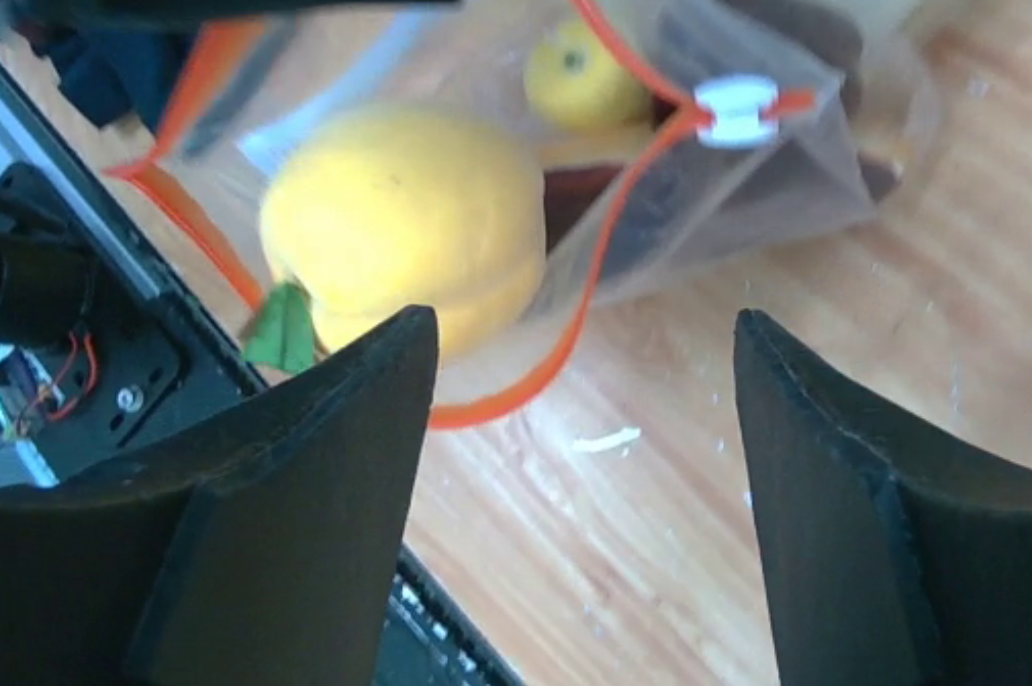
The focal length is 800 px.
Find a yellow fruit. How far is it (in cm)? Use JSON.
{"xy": [403, 209], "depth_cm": 19.8}
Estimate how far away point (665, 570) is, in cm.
36.5
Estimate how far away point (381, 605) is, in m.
0.11
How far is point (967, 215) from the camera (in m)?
0.36
